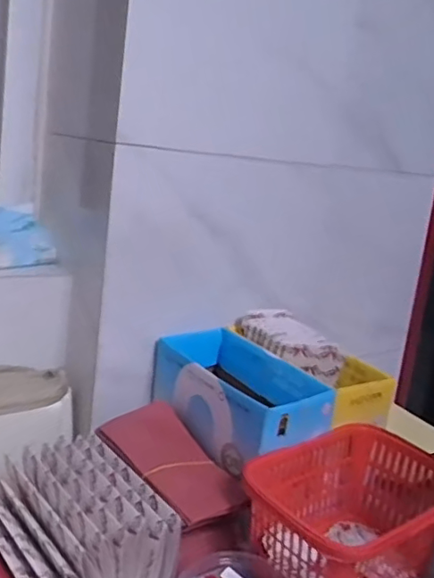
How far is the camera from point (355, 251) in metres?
1.192

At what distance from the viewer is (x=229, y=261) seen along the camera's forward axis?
0.798 metres

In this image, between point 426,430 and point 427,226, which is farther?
point 427,226

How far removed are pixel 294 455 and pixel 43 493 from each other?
0.268 metres

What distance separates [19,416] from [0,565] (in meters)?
0.209

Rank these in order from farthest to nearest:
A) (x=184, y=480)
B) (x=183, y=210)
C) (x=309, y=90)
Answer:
(x=309, y=90)
(x=183, y=210)
(x=184, y=480)

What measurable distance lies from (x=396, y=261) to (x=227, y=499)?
2.577 feet

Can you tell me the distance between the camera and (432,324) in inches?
61.86

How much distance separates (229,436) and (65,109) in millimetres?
530

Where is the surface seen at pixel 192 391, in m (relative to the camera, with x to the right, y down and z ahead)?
(-0.030, 0.123, 0.705)

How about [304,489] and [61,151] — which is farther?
[61,151]

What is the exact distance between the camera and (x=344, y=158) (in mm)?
1056

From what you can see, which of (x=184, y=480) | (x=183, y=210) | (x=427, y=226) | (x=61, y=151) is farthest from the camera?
(x=427, y=226)

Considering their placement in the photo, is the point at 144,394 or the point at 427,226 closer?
the point at 144,394

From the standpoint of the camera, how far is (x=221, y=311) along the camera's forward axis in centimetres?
81.4

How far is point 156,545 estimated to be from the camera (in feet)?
1.746

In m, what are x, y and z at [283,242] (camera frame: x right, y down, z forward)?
(0.134, -0.097, 1.140)

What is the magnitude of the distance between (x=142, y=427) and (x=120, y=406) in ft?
0.263

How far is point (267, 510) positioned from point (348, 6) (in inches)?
27.96

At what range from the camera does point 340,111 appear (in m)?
0.964

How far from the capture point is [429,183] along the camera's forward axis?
3.968 feet

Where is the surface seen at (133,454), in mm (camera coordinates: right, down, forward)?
(-92, 180, 639)

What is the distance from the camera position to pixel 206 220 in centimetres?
75.6
